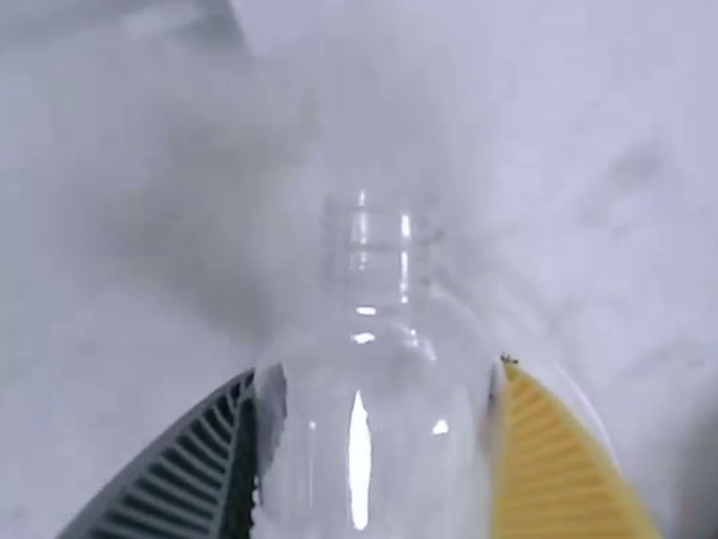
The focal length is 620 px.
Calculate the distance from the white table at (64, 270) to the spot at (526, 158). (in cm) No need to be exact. 10 centimeters
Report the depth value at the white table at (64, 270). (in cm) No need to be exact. 13 centimeters
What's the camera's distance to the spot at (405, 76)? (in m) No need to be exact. 0.13 meters
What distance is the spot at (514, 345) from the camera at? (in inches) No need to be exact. 6 inches
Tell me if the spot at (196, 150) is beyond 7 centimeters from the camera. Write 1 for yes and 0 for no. 1
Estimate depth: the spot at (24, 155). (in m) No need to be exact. 0.12 meters
